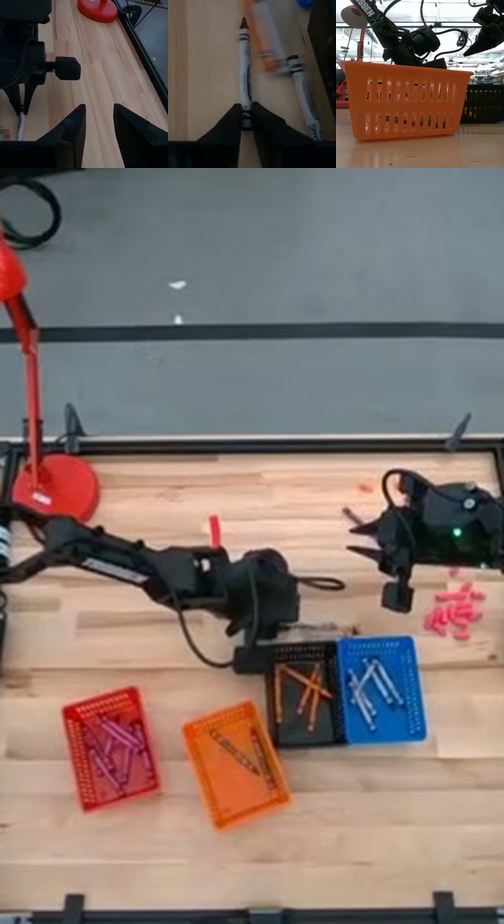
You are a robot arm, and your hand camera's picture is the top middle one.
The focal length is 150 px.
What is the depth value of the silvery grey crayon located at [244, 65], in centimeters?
The silvery grey crayon located at [244, 65] sits about 11.1cm away.
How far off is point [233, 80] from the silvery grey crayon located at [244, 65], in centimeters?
Around 1.4cm.
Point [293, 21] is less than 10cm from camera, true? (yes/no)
no
